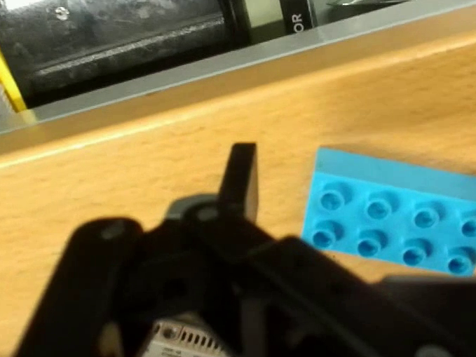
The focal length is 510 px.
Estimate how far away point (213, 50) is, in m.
0.339
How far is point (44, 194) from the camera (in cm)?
22.0
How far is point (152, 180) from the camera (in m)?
0.212
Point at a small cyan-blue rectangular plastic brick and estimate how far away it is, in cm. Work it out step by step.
Pixel: (398, 214)
Edges: (392, 261), (410, 164)
Apparent size = √((410 - 392)² + (261 - 164)²) = 99 px
Actual size ≈ 3.8 cm
Depth = focal length · actual size / apparent size = 510 · 3.8 / 99 = 19.6 cm
